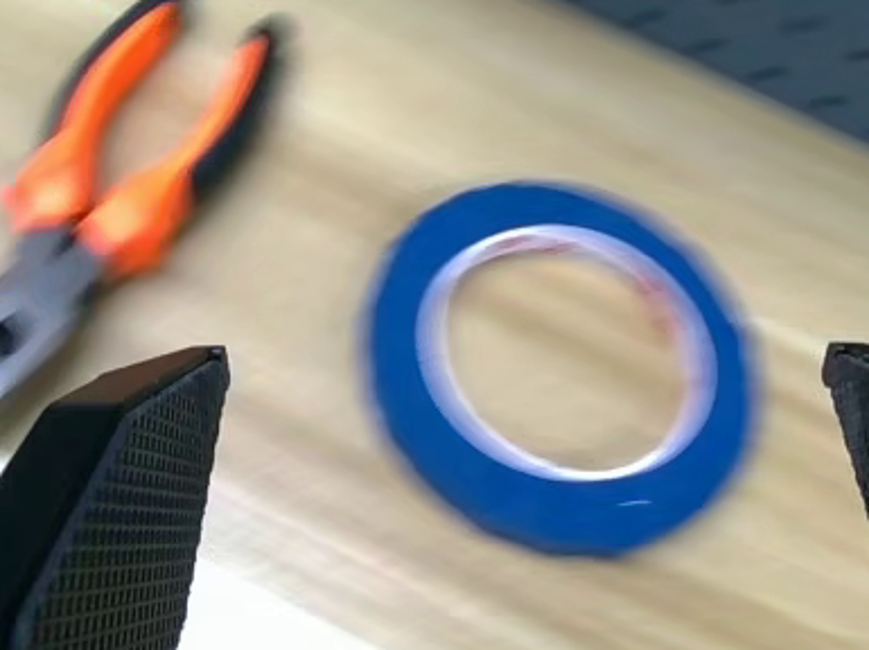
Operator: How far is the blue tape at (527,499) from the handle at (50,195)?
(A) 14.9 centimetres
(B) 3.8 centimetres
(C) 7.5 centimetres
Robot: A
